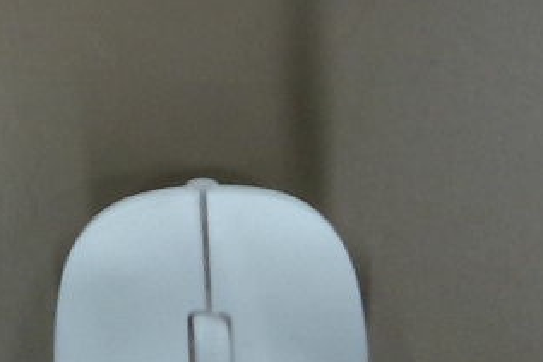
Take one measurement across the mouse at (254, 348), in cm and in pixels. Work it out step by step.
Real span ≈ 5.7 cm
Edges: (53, 348), (367, 348)
Span in the image = 367 - 53 = 314 px
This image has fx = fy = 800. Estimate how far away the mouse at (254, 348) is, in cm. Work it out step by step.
Distance from the camera = focal length * real span / span in the image = 800 * 5.7 / 314 = 14.5 cm
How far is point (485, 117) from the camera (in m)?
0.152
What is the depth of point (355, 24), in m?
0.148
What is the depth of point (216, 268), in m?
0.142
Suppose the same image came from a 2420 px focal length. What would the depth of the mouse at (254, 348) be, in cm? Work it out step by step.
Distance from the camera = focal length * real span / span in the image = 2420 * 5.7 / 314 = 43.9 cm
